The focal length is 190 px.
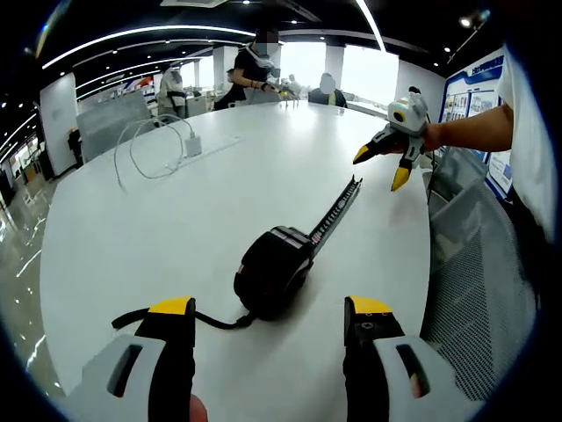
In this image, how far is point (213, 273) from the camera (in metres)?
0.215

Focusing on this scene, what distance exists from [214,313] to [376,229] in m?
0.277

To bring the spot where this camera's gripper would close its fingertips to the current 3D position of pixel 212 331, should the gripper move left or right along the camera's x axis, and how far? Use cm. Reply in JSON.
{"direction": "left", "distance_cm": 7.1}

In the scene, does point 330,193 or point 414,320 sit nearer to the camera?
point 414,320

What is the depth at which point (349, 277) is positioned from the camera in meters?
0.220

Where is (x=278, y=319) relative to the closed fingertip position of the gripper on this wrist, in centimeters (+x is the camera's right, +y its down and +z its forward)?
(-0.1, 5.3, 6.2)

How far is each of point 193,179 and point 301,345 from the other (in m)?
0.375

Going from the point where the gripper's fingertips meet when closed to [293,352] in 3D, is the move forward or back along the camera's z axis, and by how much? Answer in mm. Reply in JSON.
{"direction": "forward", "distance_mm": 33}

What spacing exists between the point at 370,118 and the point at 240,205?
5.313ft

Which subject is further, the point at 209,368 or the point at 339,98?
the point at 339,98

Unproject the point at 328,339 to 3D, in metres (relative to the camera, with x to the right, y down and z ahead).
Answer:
(0.055, 0.132, 0.159)

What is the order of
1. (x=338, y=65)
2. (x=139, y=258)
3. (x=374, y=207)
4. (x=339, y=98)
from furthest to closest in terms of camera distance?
(x=338, y=65), (x=339, y=98), (x=374, y=207), (x=139, y=258)

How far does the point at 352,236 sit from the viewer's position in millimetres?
275

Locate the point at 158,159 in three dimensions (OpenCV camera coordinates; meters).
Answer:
(-0.363, -0.170, 0.471)

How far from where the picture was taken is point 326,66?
3958mm

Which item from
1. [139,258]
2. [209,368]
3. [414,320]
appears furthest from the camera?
[139,258]

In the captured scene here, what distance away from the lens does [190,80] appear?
4635 millimetres

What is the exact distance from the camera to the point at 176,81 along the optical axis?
5.920ft

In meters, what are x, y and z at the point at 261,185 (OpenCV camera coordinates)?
(-0.031, -0.060, 0.372)

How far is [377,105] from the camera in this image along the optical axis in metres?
3.921

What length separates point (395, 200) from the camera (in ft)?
1.193

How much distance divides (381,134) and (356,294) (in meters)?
0.306

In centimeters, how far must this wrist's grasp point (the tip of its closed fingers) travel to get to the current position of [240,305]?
9.4

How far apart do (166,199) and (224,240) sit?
173 millimetres

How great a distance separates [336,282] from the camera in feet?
0.704

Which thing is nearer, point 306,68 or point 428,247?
point 428,247

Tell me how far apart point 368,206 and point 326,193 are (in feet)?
0.295
